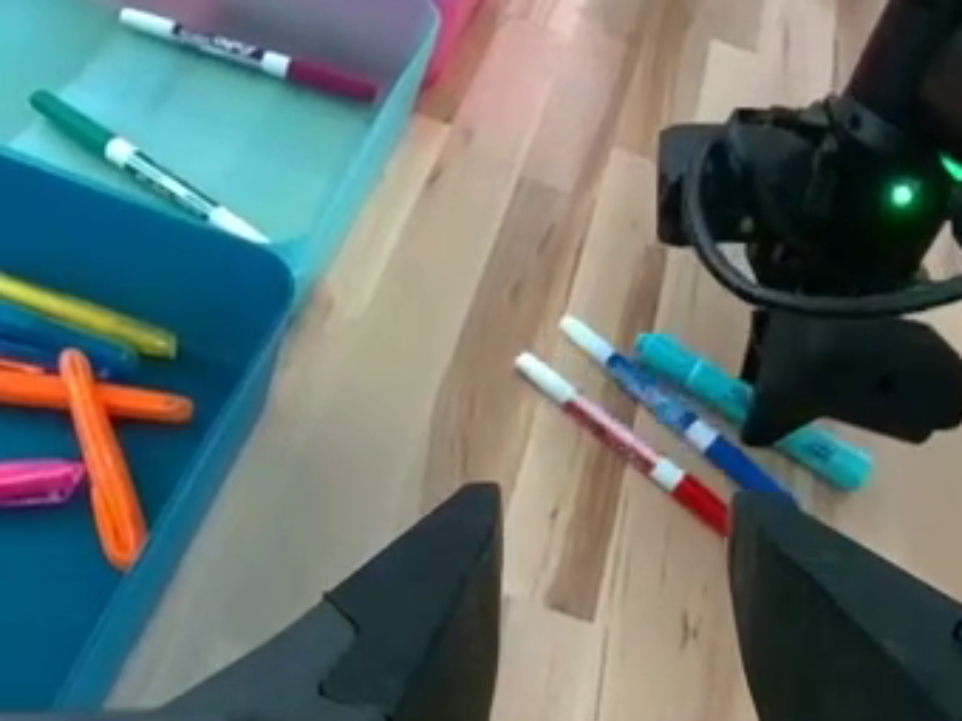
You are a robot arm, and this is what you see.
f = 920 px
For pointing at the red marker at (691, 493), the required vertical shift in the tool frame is down.
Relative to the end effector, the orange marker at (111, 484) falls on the left.
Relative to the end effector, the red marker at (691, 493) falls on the right.
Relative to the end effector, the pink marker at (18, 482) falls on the left.
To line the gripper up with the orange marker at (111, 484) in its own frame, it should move 16.8 cm to the left and 9.4 cm down.
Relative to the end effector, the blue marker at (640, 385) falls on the right.
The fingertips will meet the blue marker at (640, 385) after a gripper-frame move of 3.1 cm to the right, 9.4 cm down and 30.0 cm forward.
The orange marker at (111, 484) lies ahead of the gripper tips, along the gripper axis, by 19.8 cm.
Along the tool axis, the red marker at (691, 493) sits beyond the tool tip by 26.0 cm.
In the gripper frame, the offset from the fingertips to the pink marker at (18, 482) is 19.7 cm to the left, 8.9 cm down and 19.1 cm forward.
